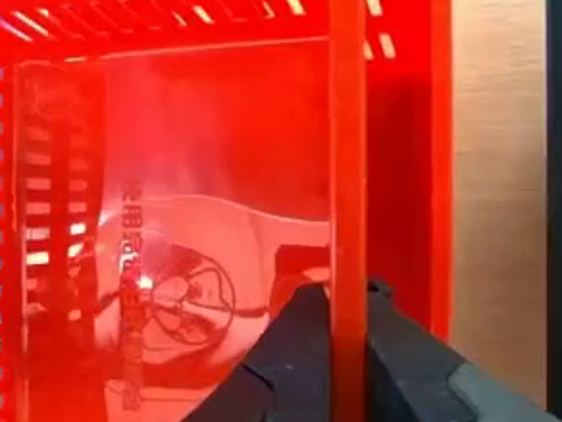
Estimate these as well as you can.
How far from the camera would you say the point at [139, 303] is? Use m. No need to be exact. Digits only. 0.16
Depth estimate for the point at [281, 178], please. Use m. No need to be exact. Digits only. 0.16
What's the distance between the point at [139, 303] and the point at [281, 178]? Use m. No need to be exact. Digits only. 0.05
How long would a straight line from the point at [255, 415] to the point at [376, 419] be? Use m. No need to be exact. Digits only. 0.02
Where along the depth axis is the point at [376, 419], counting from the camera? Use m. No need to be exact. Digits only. 0.08
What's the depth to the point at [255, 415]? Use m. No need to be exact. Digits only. 0.06
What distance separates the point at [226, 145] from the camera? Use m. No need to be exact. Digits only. 0.16
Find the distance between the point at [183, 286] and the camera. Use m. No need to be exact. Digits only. 0.16
